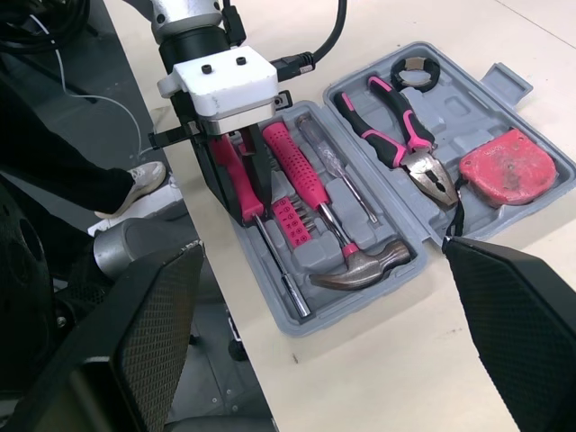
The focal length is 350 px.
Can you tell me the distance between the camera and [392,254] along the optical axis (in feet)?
0.84

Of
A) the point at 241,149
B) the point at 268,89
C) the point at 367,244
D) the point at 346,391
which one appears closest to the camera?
the point at 268,89

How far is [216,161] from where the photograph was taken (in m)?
0.26

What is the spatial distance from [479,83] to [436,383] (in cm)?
24.4

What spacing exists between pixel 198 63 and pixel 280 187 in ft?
0.42

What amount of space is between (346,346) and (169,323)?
7.65 inches

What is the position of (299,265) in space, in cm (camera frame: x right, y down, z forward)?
(0.7, 3.7, 26.7)

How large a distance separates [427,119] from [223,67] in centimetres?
19.2

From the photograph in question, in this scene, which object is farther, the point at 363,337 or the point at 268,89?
the point at 363,337

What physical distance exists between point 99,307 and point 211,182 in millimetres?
207

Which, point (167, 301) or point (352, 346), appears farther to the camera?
point (352, 346)

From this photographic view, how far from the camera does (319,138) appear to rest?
1.051 feet

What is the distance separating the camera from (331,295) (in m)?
0.26

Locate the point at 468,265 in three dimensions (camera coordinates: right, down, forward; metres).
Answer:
(0.044, 0.012, 0.087)

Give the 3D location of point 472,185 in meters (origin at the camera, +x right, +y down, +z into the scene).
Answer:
(0.140, -0.023, 0.269)

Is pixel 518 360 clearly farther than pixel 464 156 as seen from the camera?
No

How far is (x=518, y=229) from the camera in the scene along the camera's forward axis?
255mm

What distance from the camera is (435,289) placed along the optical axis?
0.25 m

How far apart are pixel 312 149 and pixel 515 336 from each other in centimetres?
26.5

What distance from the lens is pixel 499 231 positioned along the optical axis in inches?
9.84

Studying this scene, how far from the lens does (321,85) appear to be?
0.37m

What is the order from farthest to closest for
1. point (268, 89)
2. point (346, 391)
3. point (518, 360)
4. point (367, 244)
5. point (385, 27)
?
point (385, 27) → point (367, 244) → point (346, 391) → point (268, 89) → point (518, 360)

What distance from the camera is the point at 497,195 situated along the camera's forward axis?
0.26 meters
